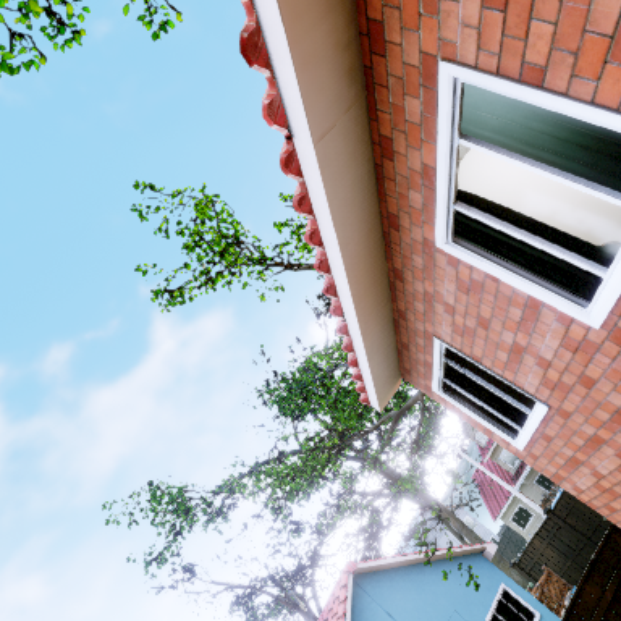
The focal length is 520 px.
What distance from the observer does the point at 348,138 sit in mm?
3710

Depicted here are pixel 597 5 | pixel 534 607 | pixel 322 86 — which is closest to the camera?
pixel 597 5

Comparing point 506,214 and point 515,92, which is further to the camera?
point 506,214

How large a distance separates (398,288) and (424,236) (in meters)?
1.39

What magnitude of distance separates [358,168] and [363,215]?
60 cm

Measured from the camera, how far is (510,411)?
7.24 meters

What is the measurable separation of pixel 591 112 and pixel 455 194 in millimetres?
1432

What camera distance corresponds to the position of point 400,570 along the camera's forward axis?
63.5 feet

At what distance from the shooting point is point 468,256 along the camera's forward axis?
4.46 metres

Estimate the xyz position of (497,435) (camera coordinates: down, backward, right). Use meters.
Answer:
(1.70, -7.91, 2.67)

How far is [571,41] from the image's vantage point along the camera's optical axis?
7.66 feet

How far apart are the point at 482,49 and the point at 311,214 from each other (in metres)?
2.06

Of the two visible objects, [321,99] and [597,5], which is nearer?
[597,5]

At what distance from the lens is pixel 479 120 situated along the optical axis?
3.34m

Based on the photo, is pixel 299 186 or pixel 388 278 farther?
pixel 388 278

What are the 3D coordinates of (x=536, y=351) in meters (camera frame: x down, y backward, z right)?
(0.33, -5.08, 2.12)

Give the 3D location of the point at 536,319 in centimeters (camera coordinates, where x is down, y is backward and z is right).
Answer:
(3, -460, 194)

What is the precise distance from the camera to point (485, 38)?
8.53 ft

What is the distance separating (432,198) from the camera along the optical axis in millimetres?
4119

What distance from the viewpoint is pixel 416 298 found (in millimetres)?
5916

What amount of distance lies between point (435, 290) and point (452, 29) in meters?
3.08

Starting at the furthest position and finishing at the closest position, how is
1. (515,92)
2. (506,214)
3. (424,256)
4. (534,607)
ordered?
(534,607) → (424,256) → (506,214) → (515,92)

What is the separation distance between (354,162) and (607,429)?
3707mm
